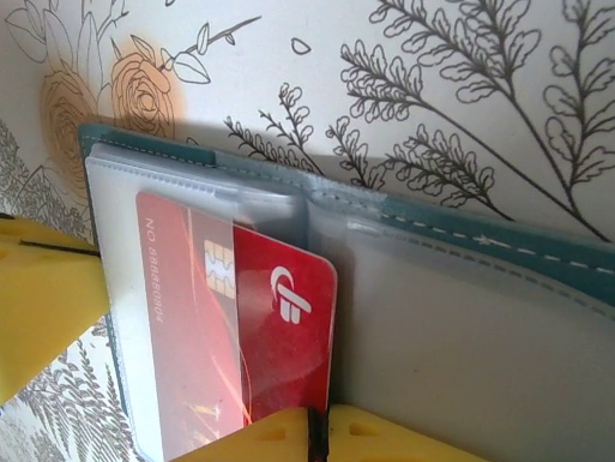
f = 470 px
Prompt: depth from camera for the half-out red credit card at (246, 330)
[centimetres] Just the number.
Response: 9.2

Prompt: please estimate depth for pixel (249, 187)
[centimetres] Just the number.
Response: 8.5

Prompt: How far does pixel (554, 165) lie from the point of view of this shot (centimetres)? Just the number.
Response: 6.1

